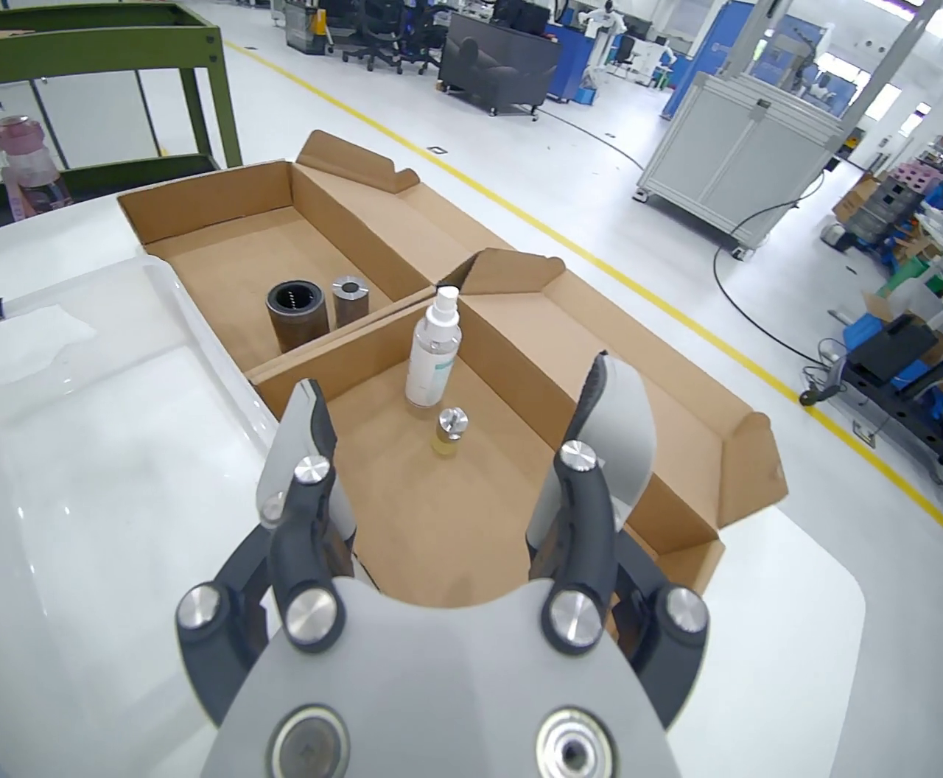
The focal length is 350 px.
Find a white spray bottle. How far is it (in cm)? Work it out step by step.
Position in the image: (435, 351)
Endpoints: (412, 340), (457, 352)
Size in the image = √((457 − 412)² + (352 − 340)²) = 47 px
True size ≈ 3.9 cm
Depth = focal length × true size ÷ size in the image = 350 × 3.9 ÷ 47 = 29.0 cm
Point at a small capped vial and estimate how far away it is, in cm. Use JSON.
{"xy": [449, 432], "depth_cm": 30.3}
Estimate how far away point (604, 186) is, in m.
2.666
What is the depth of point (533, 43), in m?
2.887
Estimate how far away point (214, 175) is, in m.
0.427
